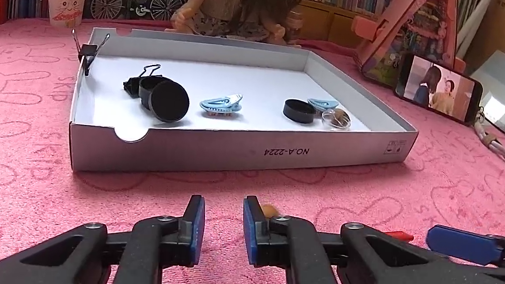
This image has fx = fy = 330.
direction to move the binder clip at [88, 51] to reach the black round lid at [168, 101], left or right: right
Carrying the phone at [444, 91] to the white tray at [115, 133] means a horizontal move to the left in the frame.
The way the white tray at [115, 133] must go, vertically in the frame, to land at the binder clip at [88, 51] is up.
